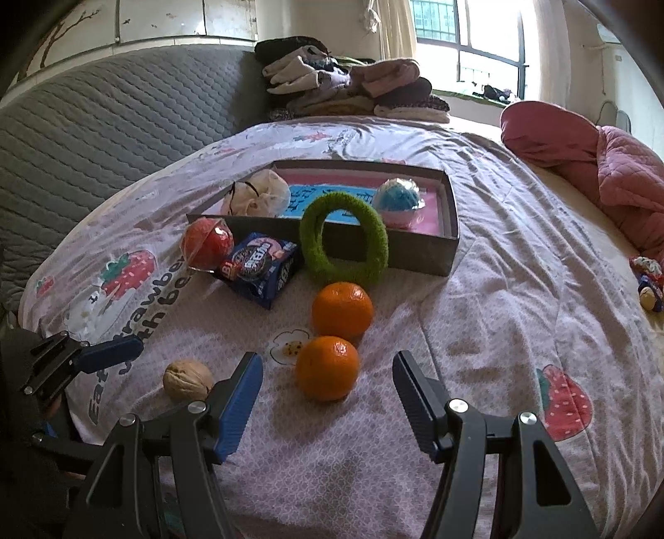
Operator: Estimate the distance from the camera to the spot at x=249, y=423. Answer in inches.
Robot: Roughly 5.1 inches
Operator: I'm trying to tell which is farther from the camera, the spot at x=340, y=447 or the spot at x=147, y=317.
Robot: The spot at x=147, y=317
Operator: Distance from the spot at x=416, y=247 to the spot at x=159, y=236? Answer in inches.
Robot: Roughly 13.3 inches
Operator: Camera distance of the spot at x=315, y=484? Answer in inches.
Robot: Roughly 4.0 inches
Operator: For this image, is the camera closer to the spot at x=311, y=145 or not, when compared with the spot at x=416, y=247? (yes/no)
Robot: No
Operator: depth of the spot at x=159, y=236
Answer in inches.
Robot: Roughly 12.1 inches
